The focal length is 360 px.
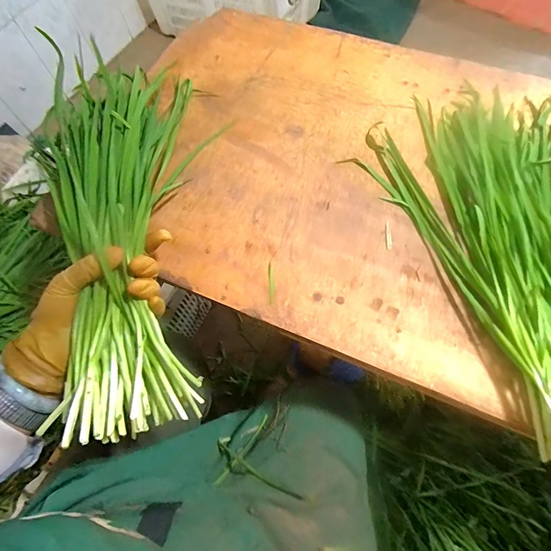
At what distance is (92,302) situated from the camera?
31.3 centimetres

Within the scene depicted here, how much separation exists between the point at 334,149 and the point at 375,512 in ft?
1.866

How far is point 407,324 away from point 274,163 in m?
0.249

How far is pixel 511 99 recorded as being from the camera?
46.7 cm

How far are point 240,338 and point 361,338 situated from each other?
702 millimetres

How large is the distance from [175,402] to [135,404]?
0.043 meters

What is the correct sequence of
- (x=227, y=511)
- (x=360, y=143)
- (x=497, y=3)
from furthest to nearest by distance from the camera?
(x=497, y=3) → (x=360, y=143) → (x=227, y=511)

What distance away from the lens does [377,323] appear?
0.357m

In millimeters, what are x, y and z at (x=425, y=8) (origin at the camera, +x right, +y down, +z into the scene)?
(627, -1115, 1486)

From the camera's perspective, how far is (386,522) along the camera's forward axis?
57.3 cm

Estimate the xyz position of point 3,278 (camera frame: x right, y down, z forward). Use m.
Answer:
(-0.497, 0.005, 0.650)

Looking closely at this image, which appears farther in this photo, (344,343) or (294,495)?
(294,495)

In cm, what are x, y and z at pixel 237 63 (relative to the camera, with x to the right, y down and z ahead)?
(-5.7, -31.6, 53.0)

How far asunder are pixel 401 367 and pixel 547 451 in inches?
5.06

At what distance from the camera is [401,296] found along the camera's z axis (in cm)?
36.7

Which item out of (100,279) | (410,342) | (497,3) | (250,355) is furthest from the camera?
(497,3)

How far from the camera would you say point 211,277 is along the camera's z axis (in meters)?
0.388

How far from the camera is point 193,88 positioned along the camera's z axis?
495mm

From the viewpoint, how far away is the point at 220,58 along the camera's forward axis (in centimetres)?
53.4

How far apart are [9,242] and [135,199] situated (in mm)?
522

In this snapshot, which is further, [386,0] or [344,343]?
[386,0]

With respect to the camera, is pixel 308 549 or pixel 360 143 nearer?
pixel 308 549

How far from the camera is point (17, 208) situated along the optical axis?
29.19 inches
